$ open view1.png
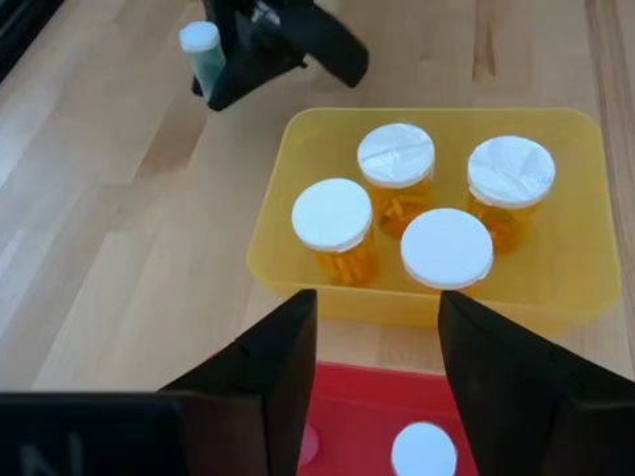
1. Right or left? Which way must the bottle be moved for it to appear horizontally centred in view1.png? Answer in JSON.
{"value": "right"}
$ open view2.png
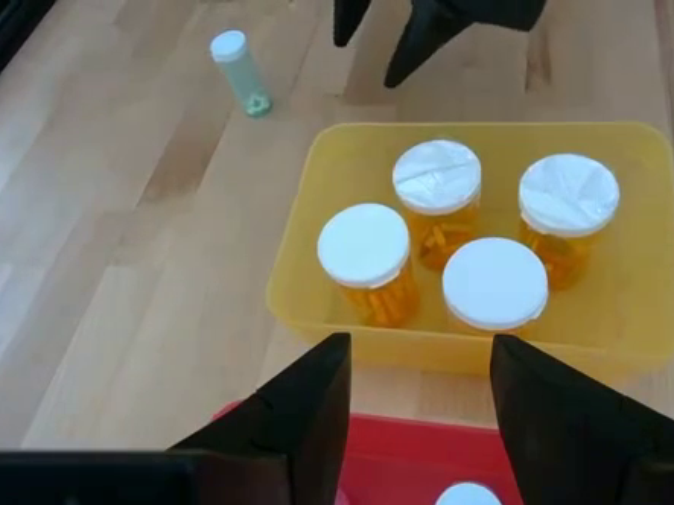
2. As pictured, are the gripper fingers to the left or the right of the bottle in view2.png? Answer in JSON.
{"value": "right"}
